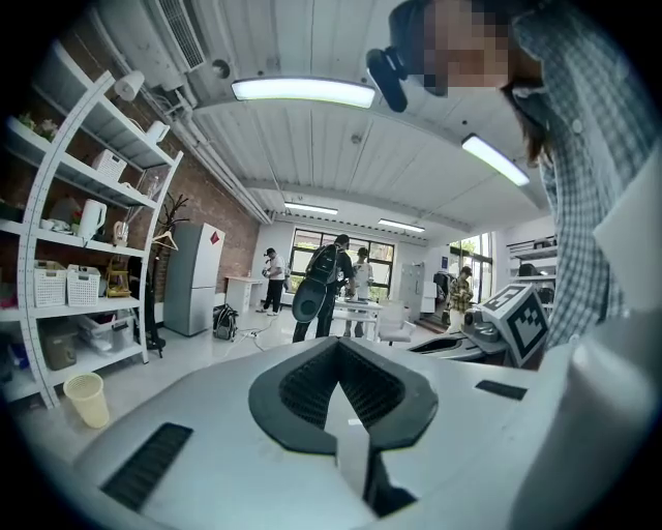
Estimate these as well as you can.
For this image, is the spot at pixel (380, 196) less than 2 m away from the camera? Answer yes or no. no
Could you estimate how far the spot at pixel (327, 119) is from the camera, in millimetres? approx. 1473 mm
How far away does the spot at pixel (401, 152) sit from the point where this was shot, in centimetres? approx. 180.2 cm
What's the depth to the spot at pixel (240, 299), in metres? approx. 3.228 m
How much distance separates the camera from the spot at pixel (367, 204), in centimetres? approx. 310.6 cm
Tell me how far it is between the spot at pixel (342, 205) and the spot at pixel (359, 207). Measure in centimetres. approx. 41.3 cm
